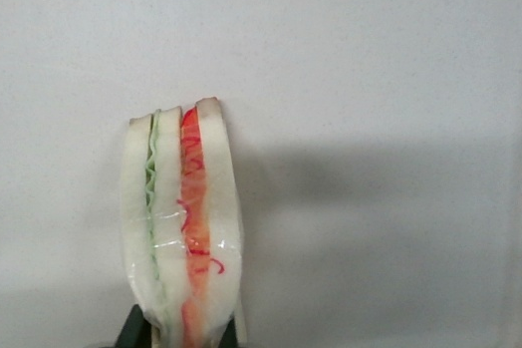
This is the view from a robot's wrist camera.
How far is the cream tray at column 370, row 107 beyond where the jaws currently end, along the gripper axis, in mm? 44 mm
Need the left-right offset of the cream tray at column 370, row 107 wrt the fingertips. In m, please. 0.091 m right
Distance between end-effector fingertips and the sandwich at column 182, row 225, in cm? 4.4 cm
